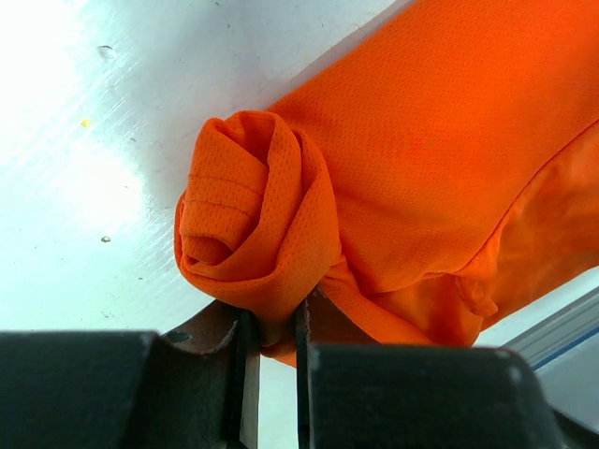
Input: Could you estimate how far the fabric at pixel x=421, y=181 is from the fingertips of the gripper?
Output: Around 64 mm to the fabric.
